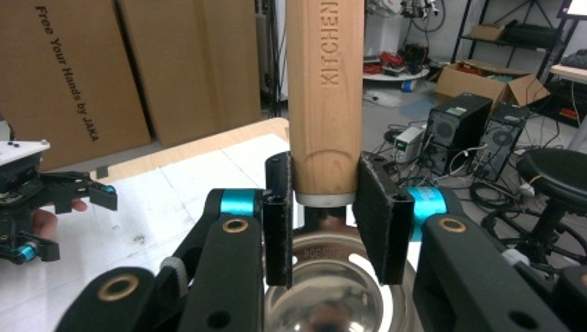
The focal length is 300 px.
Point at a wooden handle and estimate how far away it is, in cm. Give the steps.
Position in the image: (324, 21)
Edges: (288, 103), (360, 103)
Size in the image = 360 - 288 = 72 px
Actual size ≈ 2.4 cm
Distance = focal length * actual size / size in the image = 300 * 2.4 / 72 = 10.0 cm
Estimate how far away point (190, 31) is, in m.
1.706
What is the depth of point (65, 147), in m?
1.661
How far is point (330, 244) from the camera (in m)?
0.103
